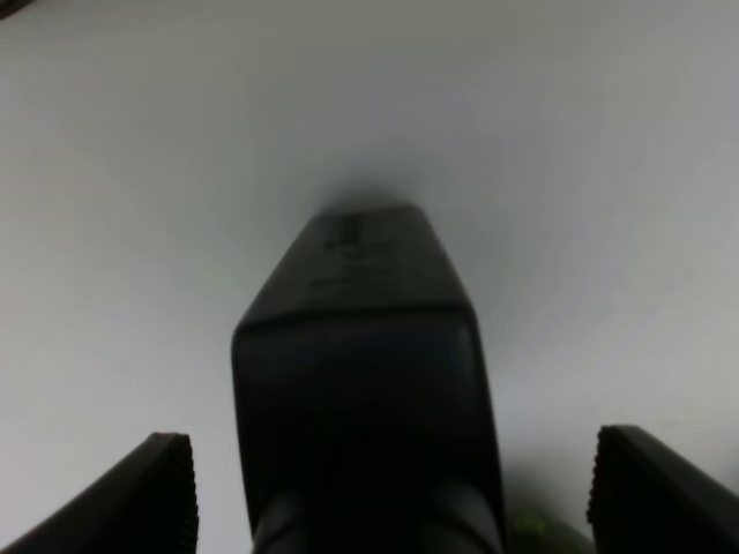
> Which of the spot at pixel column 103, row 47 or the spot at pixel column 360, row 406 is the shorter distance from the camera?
The spot at pixel column 360, row 406.
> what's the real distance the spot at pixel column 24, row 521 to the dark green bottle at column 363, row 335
Roughly 157 millimetres.
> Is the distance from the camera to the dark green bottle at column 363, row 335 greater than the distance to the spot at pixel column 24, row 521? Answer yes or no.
No.
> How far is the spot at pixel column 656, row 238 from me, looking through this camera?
Roughly 184 millimetres.
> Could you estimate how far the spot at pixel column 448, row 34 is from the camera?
Roughly 170 millimetres.
